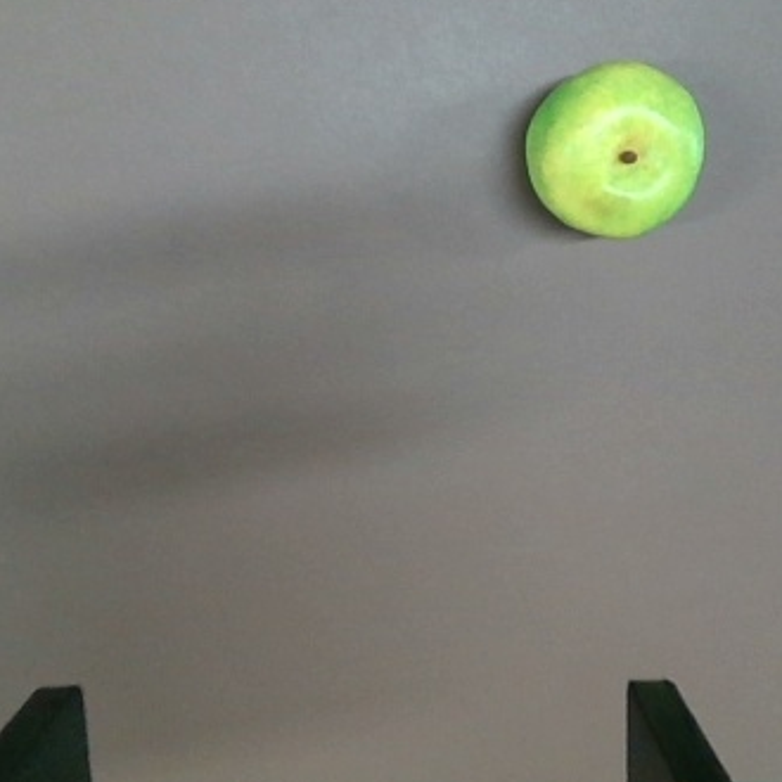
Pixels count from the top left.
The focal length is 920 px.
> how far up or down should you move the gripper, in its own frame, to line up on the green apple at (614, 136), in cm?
13.3 cm up
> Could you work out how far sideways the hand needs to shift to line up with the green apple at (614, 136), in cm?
10.2 cm right
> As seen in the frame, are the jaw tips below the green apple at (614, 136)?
yes
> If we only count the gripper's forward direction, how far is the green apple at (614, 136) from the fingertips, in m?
0.264 m
